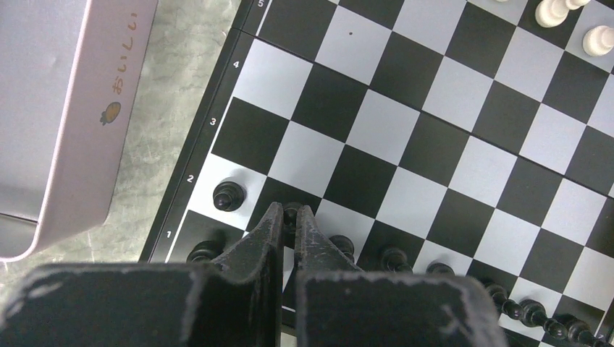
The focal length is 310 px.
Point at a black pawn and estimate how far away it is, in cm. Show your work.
Pixel: (229, 194)
Edges: (213, 196), (244, 196)
Apparent span = 244 - 213 = 31 px
Actual span ≈ 1.6 cm
Distance from the camera = focal length * actual span / apparent span = 310 * 1.6 / 31 = 16.0 cm
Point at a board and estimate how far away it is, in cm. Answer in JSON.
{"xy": [410, 113], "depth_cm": 16.9}
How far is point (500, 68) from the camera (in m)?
0.17
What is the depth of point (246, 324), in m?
0.06
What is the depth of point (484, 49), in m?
0.17
